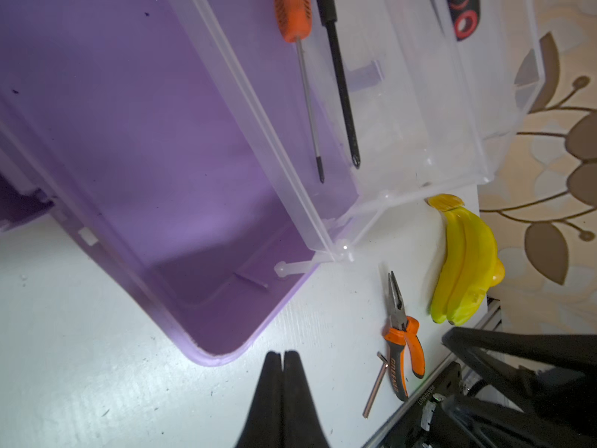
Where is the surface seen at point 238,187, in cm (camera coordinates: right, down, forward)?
(-5.1, -2.8, 20.9)

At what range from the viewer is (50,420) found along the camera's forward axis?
0.465 ft

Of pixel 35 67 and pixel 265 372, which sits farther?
pixel 35 67

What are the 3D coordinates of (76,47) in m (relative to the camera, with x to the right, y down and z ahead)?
(-0.138, -0.102, 0.146)

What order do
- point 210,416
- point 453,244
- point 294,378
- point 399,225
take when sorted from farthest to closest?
point 453,244 > point 399,225 > point 210,416 > point 294,378

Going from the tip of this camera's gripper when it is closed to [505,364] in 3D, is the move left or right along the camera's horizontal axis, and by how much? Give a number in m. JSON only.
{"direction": "right", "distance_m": 0.133}

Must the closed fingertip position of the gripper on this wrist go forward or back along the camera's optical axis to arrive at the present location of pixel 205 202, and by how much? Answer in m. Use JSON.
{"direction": "forward", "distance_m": 0.099}

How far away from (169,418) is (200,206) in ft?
0.496

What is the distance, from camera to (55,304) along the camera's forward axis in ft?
0.469

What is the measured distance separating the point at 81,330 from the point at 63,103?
0.435 feet

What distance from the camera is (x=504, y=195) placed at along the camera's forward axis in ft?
1.723

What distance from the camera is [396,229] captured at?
1.133 ft

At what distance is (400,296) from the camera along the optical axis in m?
0.320

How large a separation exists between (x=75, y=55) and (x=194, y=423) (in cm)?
25.5

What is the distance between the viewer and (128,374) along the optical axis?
16.6 centimetres

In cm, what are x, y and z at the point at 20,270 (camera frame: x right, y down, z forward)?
(-16.1, 2.5, 13.4)

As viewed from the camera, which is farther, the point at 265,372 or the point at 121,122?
the point at 121,122

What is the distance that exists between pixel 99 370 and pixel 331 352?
8.31 inches

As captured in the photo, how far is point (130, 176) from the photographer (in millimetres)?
163

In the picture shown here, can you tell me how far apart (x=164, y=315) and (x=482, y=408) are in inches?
6.11

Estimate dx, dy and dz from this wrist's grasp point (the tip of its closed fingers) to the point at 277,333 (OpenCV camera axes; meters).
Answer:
(-0.014, 0.047, 0.143)

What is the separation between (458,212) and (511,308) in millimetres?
328

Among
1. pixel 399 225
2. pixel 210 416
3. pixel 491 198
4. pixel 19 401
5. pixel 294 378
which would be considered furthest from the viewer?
pixel 491 198

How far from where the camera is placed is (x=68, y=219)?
0.096 m

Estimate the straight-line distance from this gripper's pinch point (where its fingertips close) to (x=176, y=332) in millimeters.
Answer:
58

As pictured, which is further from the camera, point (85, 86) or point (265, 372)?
point (85, 86)

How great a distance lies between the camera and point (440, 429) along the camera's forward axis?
0.346m
